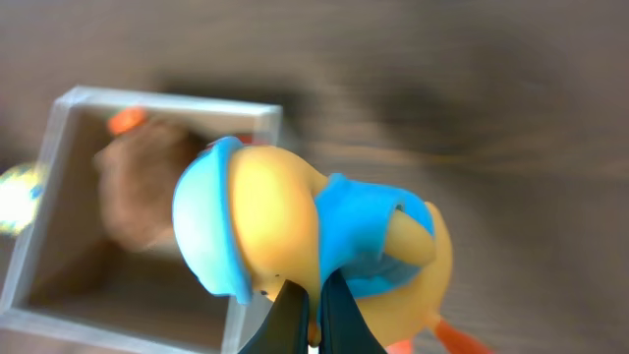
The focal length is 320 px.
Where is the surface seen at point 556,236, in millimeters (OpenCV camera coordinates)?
(228, 56, 293)

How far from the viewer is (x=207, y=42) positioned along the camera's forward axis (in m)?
0.375

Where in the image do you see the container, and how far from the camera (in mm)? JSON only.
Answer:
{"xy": [59, 187], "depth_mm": 259}

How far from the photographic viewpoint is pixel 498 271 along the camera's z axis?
29.4cm

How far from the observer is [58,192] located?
0.259m

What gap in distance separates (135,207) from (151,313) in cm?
10.4

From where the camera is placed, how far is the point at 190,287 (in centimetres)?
31.8

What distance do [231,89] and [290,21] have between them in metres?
0.105

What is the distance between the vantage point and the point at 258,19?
0.372m

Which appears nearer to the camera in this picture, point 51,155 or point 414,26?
point 51,155

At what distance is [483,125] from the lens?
12.57 inches

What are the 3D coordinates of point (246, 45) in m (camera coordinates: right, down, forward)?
(-0.076, -0.150, 0.368)

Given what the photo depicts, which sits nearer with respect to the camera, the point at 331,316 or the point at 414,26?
the point at 331,316

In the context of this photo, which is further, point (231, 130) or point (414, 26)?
point (414, 26)

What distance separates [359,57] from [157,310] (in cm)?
33.0

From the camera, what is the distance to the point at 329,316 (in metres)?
0.066

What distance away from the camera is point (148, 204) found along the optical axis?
0.903 feet

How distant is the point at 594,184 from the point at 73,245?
48.0 centimetres
